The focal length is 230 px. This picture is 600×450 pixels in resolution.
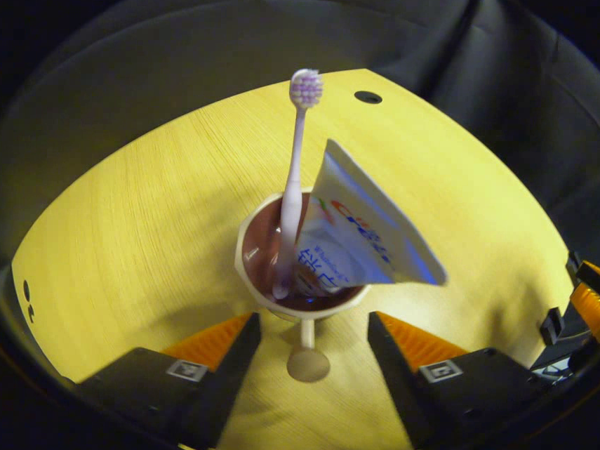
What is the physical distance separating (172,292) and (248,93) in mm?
363

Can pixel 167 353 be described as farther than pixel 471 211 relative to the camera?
No

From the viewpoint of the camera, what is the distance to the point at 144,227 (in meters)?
0.21

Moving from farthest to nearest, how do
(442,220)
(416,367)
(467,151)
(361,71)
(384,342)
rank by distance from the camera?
(361,71), (467,151), (442,220), (384,342), (416,367)

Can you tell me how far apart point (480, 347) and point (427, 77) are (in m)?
0.76

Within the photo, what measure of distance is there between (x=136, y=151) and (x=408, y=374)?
0.41 metres

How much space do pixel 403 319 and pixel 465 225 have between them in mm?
141

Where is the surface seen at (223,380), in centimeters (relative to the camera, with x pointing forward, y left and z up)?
(7.1, 3.5, -7.6)

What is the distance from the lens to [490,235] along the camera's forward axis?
0.20 m

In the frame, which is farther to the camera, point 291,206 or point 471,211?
point 471,211

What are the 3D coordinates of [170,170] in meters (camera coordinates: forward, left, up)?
(0.248, 0.168, 0.078)

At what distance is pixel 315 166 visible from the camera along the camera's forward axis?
24.7 cm

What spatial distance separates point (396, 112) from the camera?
30.0 centimetres

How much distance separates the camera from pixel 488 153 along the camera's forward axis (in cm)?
26.2

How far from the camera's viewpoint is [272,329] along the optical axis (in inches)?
7.03

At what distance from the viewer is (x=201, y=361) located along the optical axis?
7.6 cm

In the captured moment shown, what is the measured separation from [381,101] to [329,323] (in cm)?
38.7

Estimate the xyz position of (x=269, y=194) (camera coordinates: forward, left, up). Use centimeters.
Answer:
(23.6, 3.2, 3.7)

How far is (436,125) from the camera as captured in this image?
0.29m

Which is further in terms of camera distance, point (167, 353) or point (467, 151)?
point (467, 151)

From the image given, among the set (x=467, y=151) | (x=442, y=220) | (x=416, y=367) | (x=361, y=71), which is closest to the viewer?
(x=416, y=367)

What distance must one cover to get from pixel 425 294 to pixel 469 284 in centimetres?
5.6

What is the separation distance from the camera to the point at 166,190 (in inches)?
9.23
